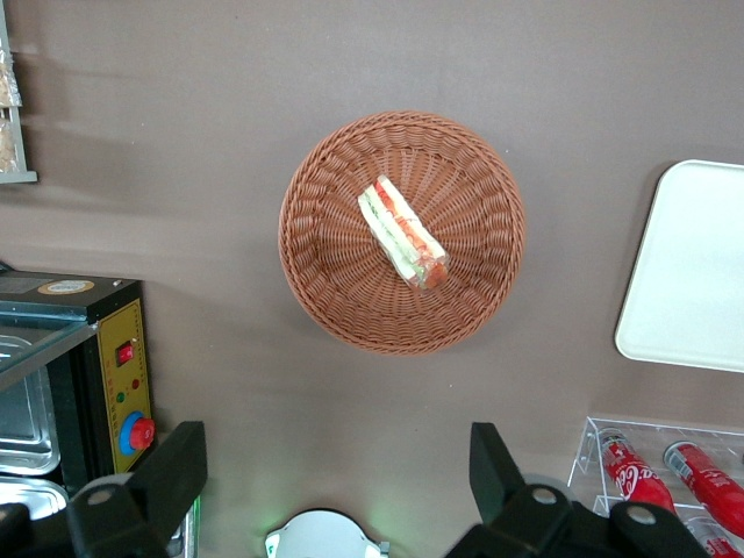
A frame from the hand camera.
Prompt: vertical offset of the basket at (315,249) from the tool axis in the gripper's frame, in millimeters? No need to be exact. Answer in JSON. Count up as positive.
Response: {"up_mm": 27}

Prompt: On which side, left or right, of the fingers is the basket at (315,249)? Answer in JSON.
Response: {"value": "left"}

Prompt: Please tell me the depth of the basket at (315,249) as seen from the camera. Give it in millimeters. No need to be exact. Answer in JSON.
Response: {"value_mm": 586}

